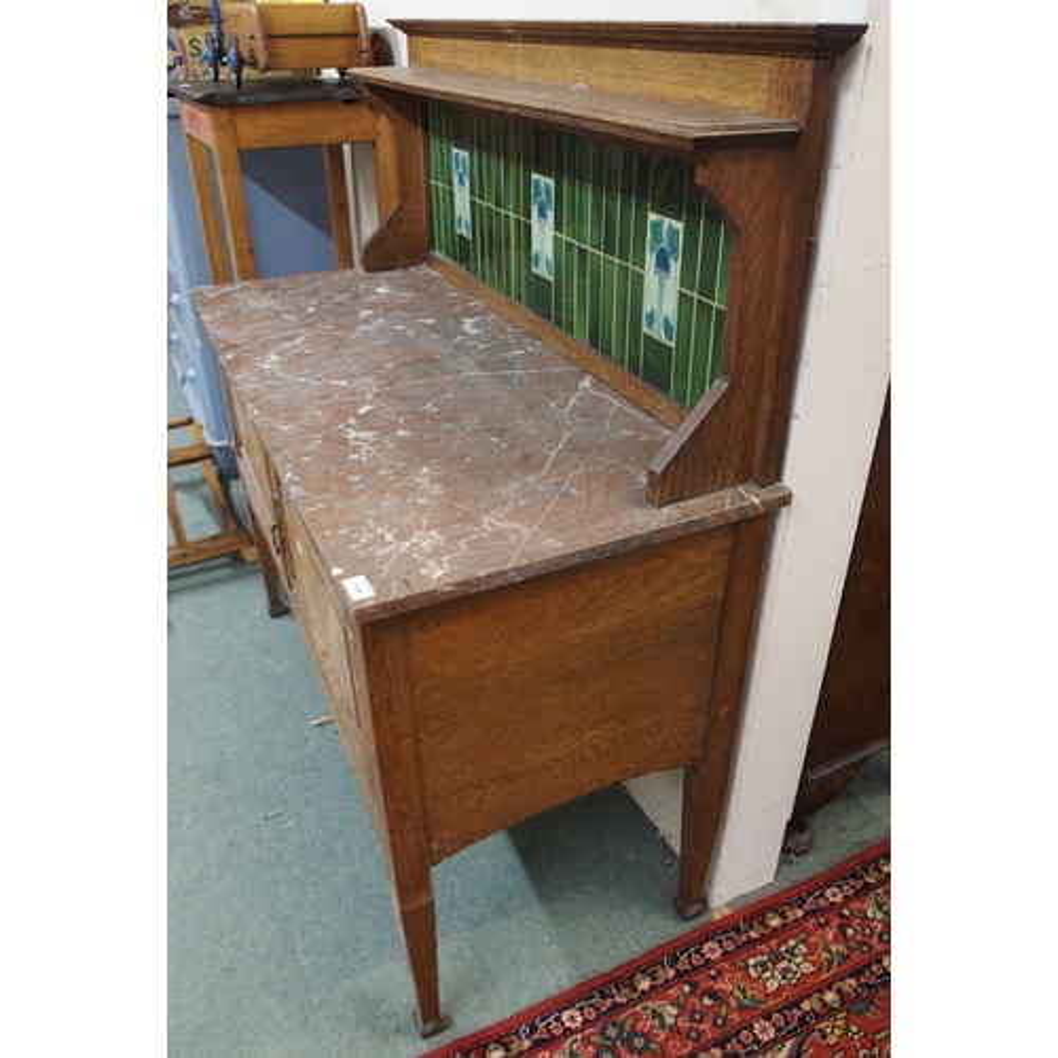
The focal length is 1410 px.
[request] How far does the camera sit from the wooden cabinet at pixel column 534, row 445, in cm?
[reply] 212.6 cm
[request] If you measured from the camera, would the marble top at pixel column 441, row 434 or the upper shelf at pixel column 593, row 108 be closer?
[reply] The upper shelf
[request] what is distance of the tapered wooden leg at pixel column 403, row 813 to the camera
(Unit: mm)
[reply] 2007 mm
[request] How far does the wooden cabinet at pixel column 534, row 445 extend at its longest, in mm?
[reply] 1472 mm
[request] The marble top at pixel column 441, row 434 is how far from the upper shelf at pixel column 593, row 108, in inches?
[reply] 21.8 in
